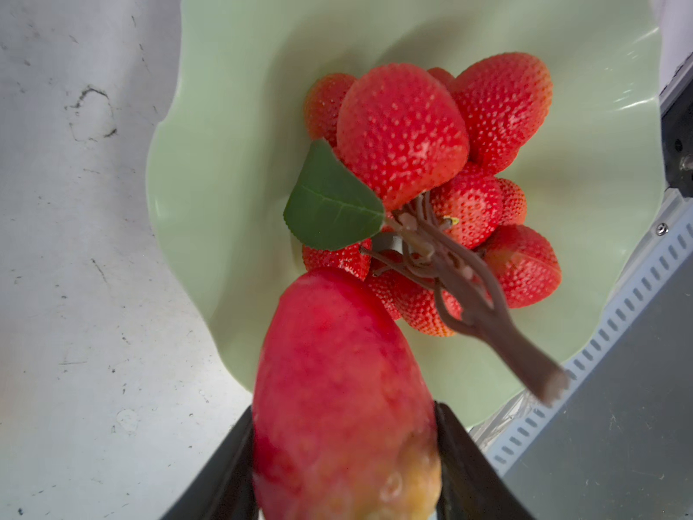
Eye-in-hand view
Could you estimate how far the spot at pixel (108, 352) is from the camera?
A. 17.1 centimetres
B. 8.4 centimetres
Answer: A. 17.1 centimetres
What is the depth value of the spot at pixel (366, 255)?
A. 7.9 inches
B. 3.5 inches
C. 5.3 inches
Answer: C. 5.3 inches
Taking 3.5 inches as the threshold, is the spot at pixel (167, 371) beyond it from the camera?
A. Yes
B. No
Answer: A. Yes
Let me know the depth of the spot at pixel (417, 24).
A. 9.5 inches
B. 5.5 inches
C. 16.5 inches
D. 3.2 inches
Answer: B. 5.5 inches
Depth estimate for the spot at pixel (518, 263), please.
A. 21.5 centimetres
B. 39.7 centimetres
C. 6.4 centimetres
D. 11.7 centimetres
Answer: D. 11.7 centimetres
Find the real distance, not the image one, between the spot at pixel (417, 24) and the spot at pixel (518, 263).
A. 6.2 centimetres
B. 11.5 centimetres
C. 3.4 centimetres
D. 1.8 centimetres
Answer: B. 11.5 centimetres
